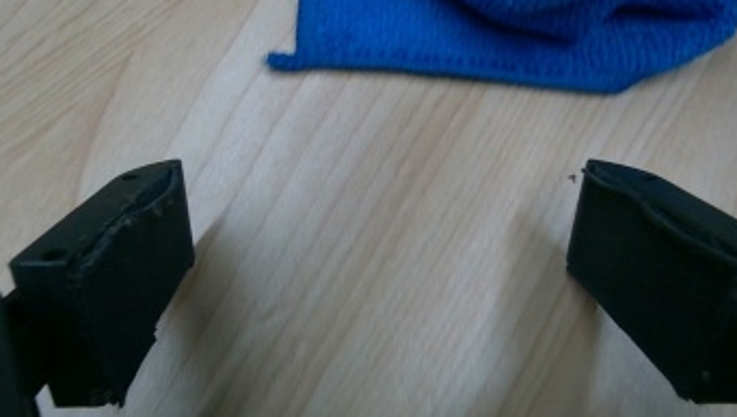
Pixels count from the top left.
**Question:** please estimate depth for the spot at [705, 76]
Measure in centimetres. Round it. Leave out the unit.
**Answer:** 12

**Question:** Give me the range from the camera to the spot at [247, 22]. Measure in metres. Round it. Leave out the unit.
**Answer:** 0.12

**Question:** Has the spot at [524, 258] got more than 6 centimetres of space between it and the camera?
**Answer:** Yes.

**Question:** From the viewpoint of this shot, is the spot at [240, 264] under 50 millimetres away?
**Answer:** No.

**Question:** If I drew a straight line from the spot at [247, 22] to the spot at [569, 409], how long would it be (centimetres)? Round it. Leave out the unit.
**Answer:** 12

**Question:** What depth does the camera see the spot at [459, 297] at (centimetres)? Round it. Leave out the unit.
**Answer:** 10

